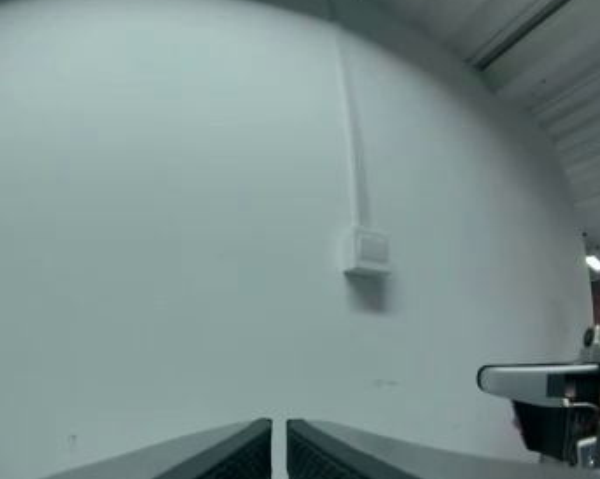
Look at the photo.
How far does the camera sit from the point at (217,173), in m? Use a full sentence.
The depth of the point at (217,173) is 0.497 metres.
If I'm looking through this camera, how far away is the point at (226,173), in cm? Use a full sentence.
From the lens, the point at (226,173) is about 50.4 centimetres away.
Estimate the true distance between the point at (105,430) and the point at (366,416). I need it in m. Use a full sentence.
The Euclidean distance from the point at (105,430) to the point at (366,416) measures 0.490 metres.
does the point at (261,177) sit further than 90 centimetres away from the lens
nope
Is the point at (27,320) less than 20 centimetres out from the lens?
nope
